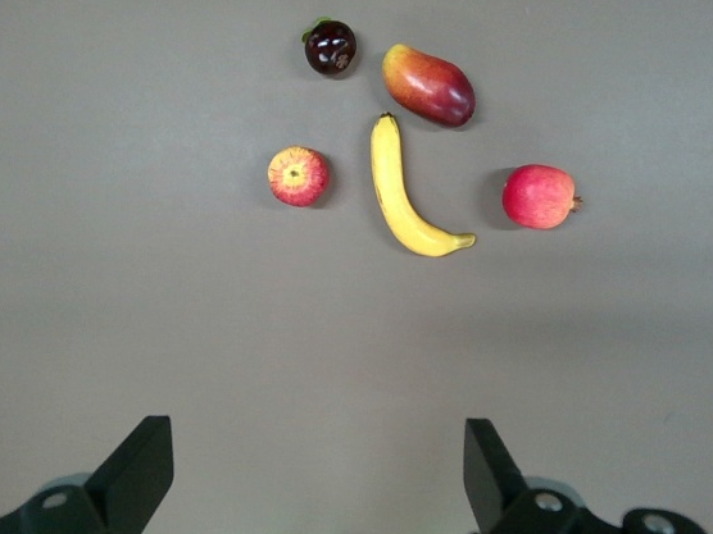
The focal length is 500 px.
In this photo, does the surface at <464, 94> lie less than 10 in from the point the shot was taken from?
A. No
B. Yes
A. No

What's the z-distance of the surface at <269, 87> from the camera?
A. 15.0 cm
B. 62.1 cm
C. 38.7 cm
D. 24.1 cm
B. 62.1 cm

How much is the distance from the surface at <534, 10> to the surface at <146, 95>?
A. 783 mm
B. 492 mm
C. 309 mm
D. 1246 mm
B. 492 mm

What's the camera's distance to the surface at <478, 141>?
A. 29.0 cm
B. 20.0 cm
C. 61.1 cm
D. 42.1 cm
C. 61.1 cm

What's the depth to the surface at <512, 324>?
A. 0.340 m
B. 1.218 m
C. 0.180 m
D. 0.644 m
D. 0.644 m

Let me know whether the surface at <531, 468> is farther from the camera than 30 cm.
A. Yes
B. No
A. Yes

